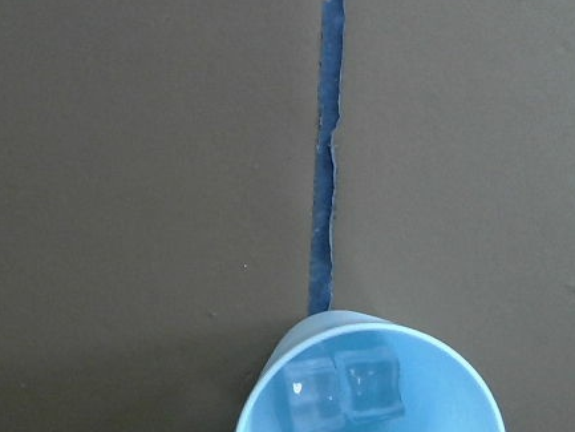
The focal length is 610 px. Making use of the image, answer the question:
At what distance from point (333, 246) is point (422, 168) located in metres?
0.05

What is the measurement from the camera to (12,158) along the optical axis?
0.25m

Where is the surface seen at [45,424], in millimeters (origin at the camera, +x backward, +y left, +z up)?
(-254, 98, -84)

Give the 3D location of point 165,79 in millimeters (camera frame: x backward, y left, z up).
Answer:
(-253, 51, 57)

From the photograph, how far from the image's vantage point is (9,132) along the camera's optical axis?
25.2cm

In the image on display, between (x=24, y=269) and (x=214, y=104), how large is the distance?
10.2 cm

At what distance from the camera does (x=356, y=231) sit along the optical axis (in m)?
0.26

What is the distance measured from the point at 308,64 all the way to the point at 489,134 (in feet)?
0.27

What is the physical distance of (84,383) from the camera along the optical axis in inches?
10.00

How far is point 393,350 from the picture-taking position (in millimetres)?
238

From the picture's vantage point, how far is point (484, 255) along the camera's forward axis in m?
0.26

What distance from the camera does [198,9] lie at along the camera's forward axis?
25.2 cm

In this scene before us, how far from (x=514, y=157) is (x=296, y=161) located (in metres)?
0.09

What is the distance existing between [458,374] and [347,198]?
9.0 cm

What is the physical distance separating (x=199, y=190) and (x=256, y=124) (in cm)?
3.6

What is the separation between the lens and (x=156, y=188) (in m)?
0.25

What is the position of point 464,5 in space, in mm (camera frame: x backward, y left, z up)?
(-255, -75, 89)

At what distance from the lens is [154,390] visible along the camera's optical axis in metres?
0.26
